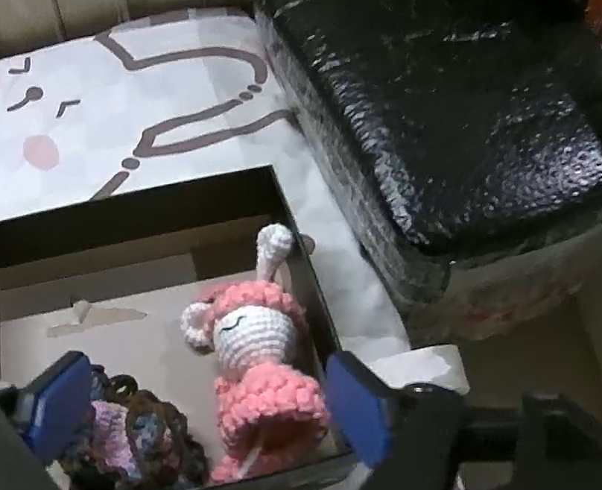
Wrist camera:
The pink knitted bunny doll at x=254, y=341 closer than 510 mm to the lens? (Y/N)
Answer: Y
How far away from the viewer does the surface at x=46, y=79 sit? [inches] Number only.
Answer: 19
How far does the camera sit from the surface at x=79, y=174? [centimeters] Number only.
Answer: 41
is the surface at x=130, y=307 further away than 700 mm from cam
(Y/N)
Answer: N
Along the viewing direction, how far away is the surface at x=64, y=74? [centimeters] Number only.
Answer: 47
